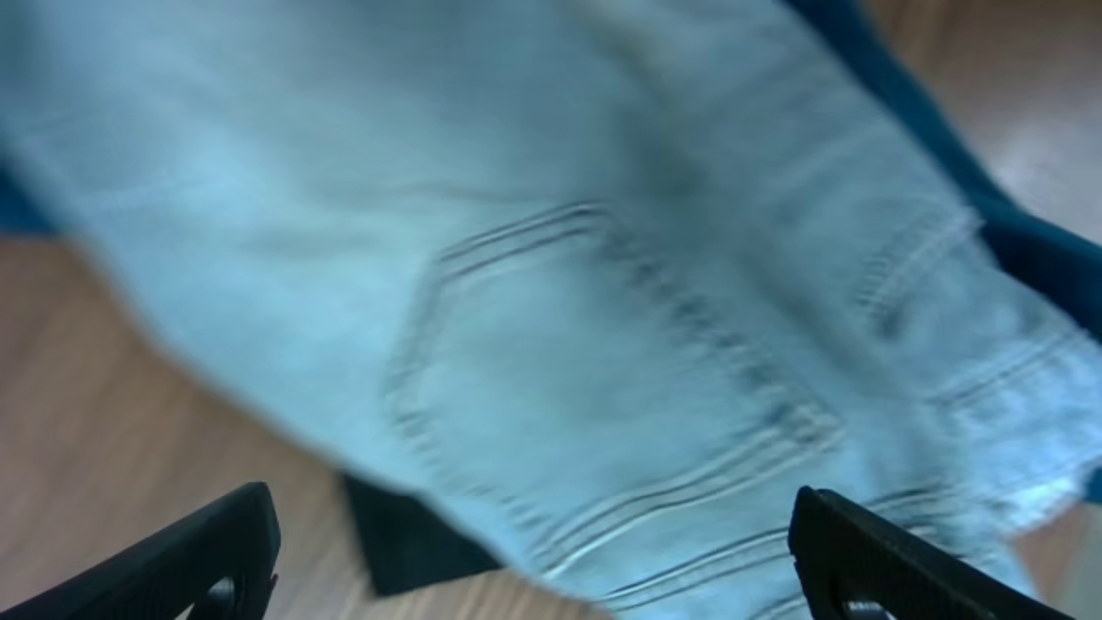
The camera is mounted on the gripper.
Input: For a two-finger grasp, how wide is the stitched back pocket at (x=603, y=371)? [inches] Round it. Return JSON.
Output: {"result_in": 5}
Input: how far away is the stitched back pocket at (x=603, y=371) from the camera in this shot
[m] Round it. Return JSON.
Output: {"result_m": 0.21}
